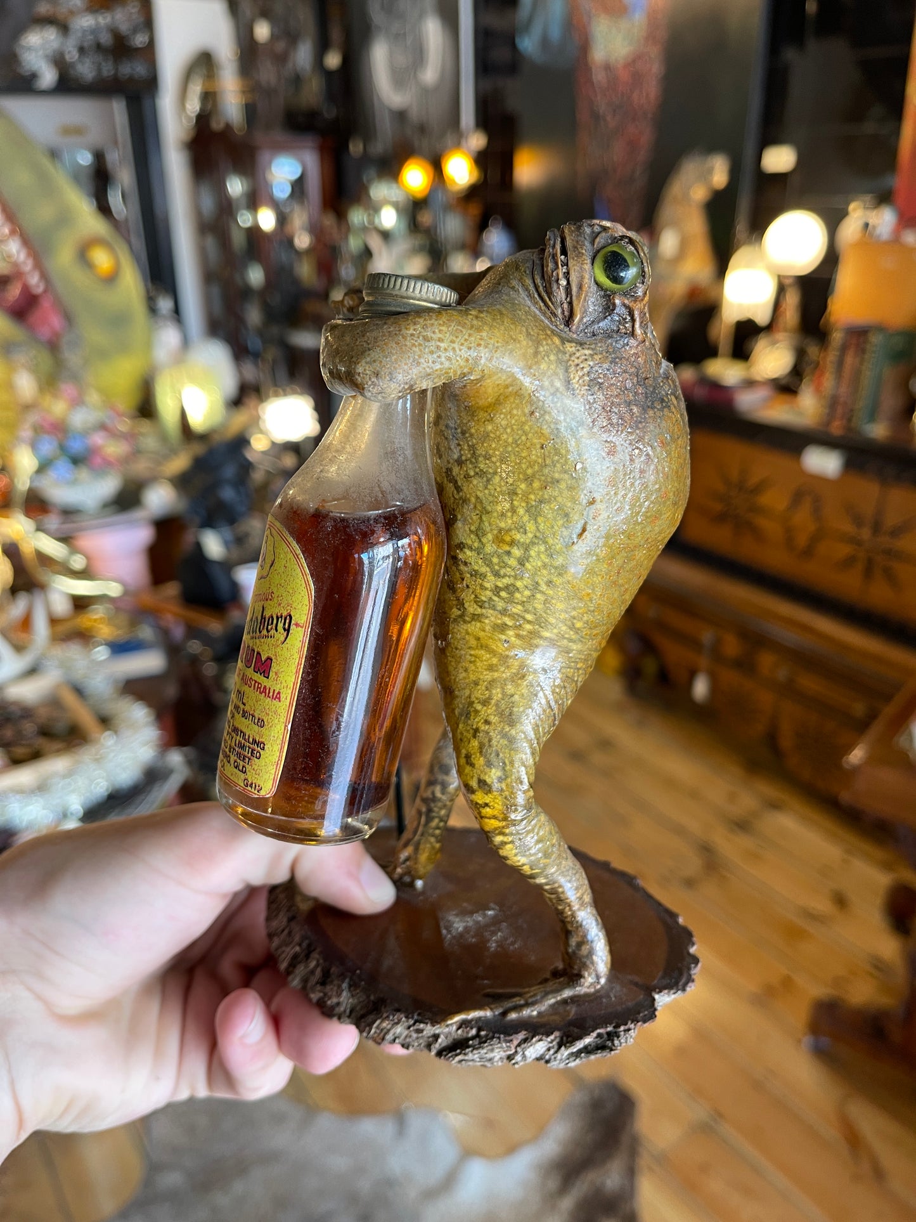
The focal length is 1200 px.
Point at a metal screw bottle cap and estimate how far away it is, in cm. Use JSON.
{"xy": [402, 295], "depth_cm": 22.6}
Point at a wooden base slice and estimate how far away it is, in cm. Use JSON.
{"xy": [480, 961], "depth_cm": 27.6}
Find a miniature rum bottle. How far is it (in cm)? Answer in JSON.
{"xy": [338, 616], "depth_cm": 23.7}
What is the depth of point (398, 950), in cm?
28.1
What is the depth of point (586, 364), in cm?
22.8
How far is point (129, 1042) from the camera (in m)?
0.353
